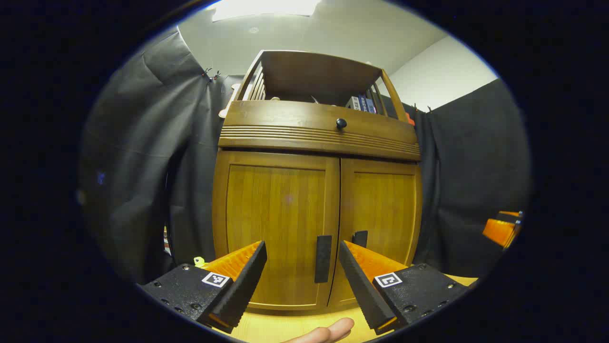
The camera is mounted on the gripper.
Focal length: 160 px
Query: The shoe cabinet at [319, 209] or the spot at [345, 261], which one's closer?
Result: spot at [345, 261]
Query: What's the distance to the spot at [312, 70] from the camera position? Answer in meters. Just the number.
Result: 0.583
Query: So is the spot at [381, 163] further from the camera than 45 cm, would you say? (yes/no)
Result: no
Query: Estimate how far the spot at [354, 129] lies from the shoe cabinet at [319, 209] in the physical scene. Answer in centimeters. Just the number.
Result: 23.3
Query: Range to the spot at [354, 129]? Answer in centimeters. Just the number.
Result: 34.7
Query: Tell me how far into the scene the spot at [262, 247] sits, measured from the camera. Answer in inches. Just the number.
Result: 5.3
